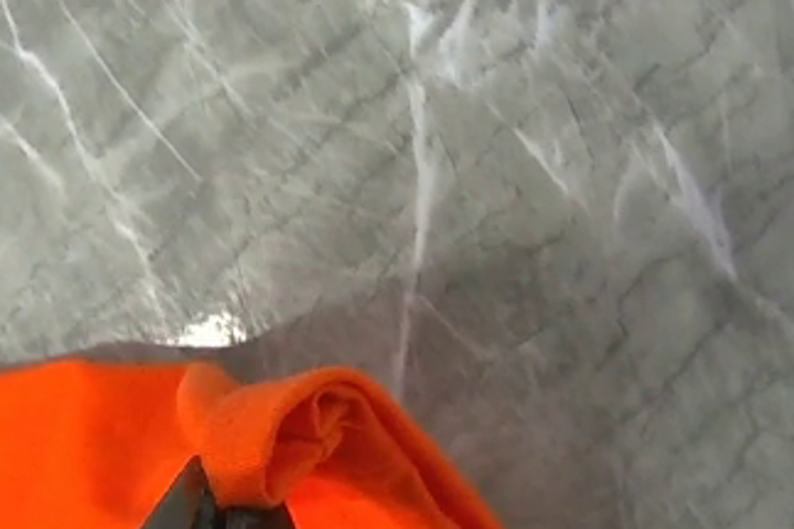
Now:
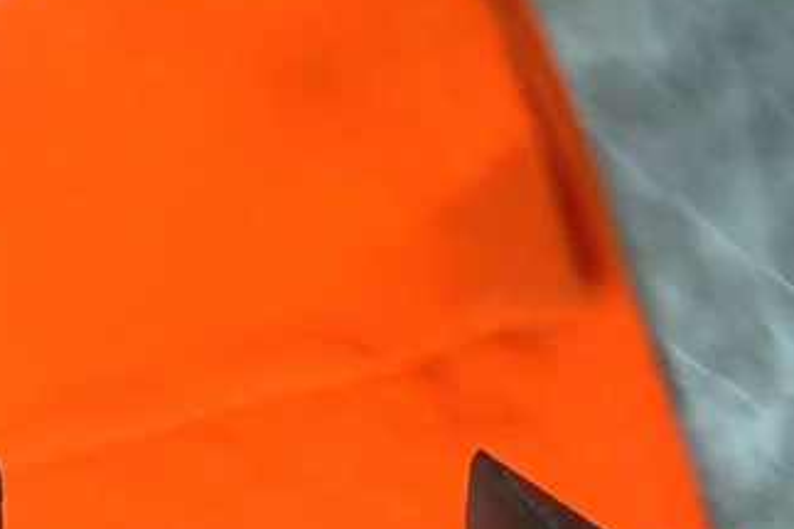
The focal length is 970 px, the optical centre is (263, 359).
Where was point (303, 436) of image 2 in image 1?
out of view
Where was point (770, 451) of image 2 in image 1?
out of view
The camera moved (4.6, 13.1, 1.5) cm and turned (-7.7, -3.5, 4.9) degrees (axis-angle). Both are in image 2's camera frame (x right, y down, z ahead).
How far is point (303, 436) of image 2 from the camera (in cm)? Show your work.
Match in image 1: out of view, so can't triangulate
Estimated depth: about 23.5 cm
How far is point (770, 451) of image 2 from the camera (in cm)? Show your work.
Match in image 1: out of view, so can't triangulate
Estimated depth: about 20.5 cm
